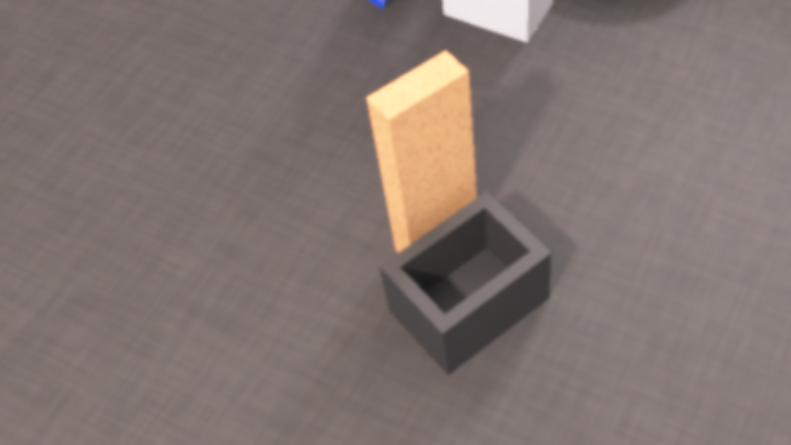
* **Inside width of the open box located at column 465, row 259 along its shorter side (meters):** 0.04 m
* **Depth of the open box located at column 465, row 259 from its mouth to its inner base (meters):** 0.04 m
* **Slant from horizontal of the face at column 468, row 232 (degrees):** 89°
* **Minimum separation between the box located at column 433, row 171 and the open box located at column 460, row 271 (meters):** 0.01 m
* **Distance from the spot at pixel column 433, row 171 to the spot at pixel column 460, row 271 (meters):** 0.08 m
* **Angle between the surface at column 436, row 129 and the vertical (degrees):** 0°
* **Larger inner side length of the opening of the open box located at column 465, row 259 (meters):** 0.06 m
